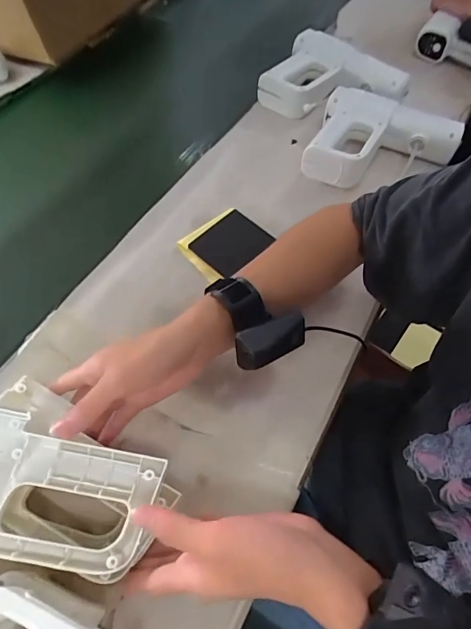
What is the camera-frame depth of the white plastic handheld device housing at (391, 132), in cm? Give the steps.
Opposite edges: (324, 110), (454, 153)
Real size across the view ≈ 21.0 cm
Size in pixels = √((454 - 324)² + (153 - 110)²) = 137 px
Focal length ≈ 410 px
Depth = focal length × real size / size in pixels = 410 × 21.0 / 137 = 62.8 cm
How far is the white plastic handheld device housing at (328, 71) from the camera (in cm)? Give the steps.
Opposite edges: (259, 77), (409, 77)
Real size across the view ≈ 25.8 cm
Size in pixels = 409 - 259 = 150 px
Depth = focal length × real size / size in pixels = 410 × 25.8 / 150 = 70.5 cm
